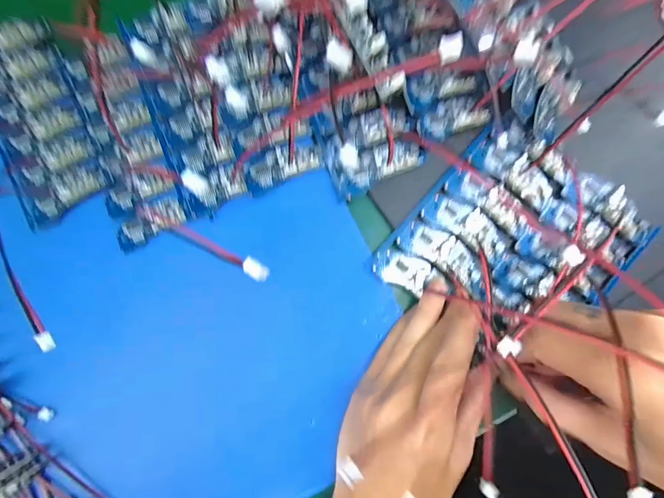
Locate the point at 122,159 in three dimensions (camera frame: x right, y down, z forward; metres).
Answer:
(-0.151, -0.064, 0.247)

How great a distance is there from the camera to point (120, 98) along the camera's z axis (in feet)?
0.821

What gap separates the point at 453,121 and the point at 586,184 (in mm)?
107

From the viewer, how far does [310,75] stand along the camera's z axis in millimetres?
254

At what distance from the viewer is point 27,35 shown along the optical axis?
10.28 inches

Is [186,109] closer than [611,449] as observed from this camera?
No

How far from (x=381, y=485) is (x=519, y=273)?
163mm

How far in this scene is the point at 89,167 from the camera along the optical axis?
0.243m

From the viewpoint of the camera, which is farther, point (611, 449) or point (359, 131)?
point (359, 131)

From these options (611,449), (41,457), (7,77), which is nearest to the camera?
(611,449)

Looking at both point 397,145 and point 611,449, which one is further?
point 397,145

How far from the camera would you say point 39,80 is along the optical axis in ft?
0.841

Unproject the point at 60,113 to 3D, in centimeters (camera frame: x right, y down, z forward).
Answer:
(-19.8, -9.8, 25.1)

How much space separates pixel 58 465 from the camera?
225mm

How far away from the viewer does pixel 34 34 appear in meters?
0.260

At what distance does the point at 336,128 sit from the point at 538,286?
180 mm

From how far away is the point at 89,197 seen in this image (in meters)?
0.237

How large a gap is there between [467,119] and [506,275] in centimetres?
11.3

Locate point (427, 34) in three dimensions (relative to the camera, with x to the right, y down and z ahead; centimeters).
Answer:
(6.8, -15.2, 24.8)

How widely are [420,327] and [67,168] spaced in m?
0.268

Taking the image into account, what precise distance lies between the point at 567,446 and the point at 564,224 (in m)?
0.163

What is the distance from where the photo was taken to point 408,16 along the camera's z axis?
0.250m

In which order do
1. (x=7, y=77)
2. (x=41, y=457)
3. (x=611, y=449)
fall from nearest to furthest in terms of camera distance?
(x=611, y=449) → (x=41, y=457) → (x=7, y=77)
